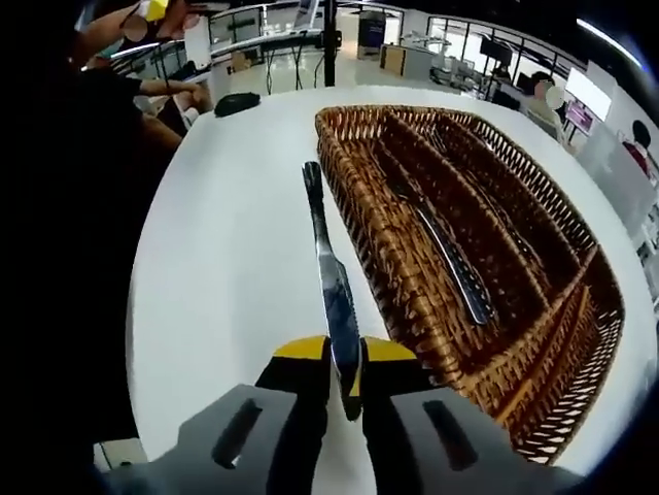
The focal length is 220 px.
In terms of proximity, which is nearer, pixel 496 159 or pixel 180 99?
pixel 496 159

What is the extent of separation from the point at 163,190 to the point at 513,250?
0.36 metres

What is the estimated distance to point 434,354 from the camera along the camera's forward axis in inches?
2.98

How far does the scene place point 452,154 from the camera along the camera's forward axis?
23.3 cm

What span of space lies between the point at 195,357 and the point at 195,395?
2.9 cm

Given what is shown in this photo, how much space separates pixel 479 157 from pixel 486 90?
16.221 ft

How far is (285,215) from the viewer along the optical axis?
18.4cm

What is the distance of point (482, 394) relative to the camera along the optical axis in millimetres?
92

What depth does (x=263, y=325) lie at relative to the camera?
0.13m

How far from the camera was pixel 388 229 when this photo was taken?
107mm

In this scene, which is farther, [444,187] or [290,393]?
[444,187]

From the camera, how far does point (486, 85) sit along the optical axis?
285.1 cm

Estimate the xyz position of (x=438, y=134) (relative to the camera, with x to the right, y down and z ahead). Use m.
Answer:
(0.129, -0.143, 0.245)

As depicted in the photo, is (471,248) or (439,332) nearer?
(439,332)

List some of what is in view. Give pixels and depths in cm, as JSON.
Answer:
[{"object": "basket", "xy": [361, 211], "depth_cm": 12.6}, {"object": "knife", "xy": [327, 273], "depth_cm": 13.7}, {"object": "long utensil", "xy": [454, 266], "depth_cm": 14.7}]

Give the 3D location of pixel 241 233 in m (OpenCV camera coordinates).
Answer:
(-0.086, -0.007, 0.172)

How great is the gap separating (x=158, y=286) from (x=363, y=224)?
18.3 centimetres

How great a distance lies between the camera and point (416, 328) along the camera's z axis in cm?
8.9
